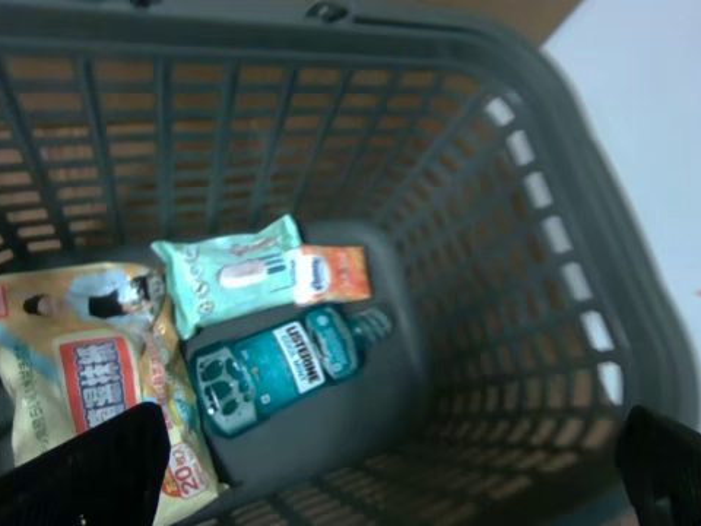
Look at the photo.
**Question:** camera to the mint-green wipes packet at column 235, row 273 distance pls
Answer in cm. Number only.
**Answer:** 42.0

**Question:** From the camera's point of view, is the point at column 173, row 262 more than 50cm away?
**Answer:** no

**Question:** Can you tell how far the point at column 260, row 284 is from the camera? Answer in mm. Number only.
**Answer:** 425

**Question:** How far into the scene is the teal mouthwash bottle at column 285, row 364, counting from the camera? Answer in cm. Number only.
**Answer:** 39.9

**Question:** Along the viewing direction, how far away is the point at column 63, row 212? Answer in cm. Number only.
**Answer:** 35.4

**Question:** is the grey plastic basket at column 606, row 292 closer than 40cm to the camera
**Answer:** yes

